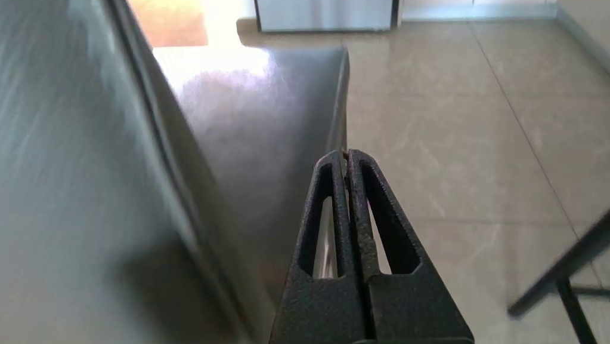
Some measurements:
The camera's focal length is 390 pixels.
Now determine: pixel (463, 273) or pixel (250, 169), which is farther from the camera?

Pixel (463, 273)

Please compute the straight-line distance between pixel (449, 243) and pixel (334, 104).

27.9 inches

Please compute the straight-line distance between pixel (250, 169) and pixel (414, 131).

41.4 inches

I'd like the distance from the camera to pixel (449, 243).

36.5 inches

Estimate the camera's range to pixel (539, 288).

26.7 inches

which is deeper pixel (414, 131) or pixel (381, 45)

Pixel (381, 45)

